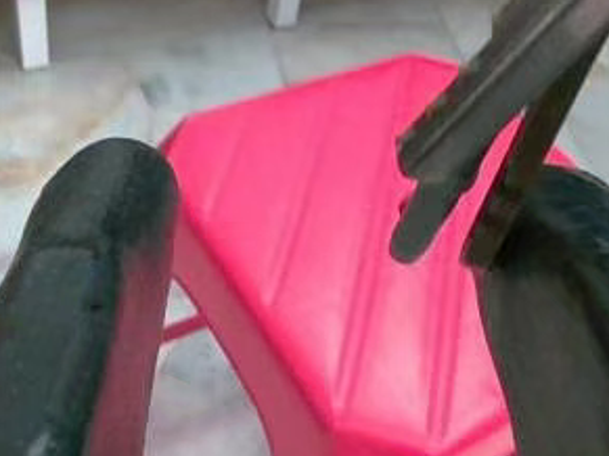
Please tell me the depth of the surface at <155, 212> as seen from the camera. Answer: About 9.4 centimetres
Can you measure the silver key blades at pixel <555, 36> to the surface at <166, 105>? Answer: About 116.2 centimetres
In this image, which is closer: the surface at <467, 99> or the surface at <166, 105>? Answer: The surface at <467, 99>
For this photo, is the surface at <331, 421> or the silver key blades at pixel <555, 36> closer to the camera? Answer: The silver key blades at pixel <555, 36>
